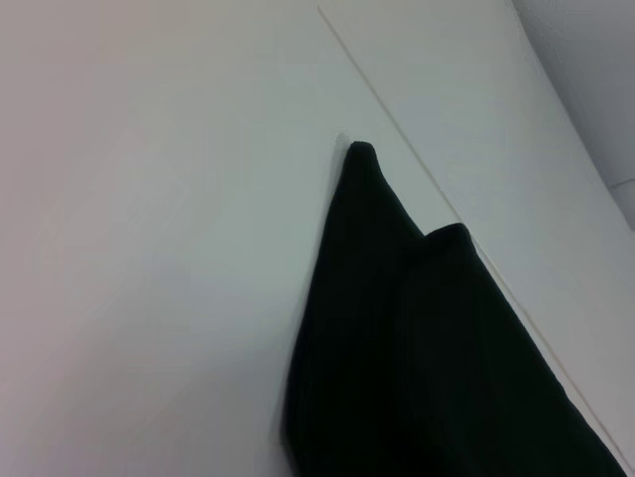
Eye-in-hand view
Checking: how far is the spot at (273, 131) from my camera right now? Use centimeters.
~25.4 cm

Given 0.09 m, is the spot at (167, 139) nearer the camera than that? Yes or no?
no

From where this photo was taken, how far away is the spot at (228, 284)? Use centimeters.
~20.0 cm

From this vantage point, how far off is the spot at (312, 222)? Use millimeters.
~254 mm

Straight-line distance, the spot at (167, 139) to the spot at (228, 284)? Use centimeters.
~5.2 cm

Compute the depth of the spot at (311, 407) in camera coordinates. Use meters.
~0.210 m

